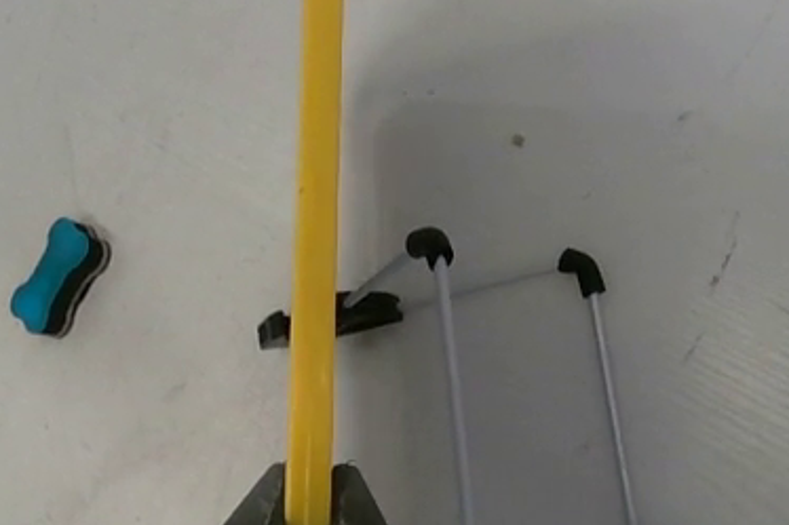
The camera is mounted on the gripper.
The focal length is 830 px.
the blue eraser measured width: 1.4 in
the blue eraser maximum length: 3.0 in
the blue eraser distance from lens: 19.8 in
